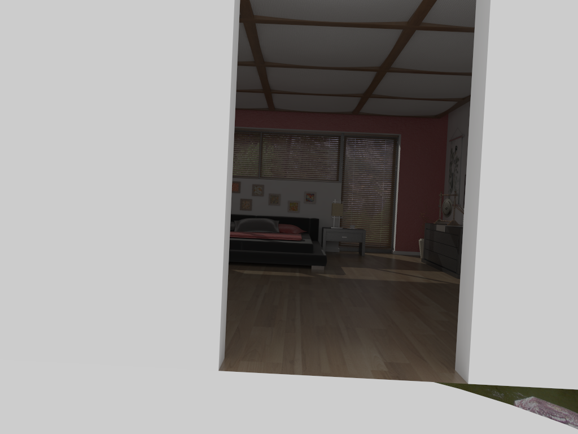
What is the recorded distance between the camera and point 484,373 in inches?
94.3

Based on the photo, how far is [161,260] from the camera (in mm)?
2403

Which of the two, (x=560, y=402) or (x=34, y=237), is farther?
(x=560, y=402)

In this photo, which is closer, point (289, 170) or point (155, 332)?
point (155, 332)

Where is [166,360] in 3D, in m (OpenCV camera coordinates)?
(-0.59, 0.69, 2.42)

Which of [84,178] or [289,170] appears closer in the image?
[84,178]

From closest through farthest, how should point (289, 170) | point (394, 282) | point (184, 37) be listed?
point (184, 37) → point (394, 282) → point (289, 170)

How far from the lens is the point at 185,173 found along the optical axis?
94.0 inches

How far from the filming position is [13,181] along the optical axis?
2.40m

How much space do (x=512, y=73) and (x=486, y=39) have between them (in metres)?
0.20

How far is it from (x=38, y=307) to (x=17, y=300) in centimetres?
10

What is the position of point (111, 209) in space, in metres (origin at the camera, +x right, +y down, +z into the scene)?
(-0.85, -0.03, 2.40)

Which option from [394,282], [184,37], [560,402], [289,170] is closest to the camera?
[184,37]

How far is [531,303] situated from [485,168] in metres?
0.68

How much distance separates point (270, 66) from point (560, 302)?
4.22 m

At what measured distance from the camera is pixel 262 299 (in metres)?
4.20

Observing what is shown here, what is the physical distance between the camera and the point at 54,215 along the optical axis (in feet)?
7.89

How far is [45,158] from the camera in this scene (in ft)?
7.86

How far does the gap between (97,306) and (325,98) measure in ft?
18.0

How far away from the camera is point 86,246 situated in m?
2.41

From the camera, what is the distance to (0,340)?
95.5 inches

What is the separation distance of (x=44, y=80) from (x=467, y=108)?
6.71 metres

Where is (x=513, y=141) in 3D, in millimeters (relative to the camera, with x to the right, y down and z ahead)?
(1058, -355, 2360)
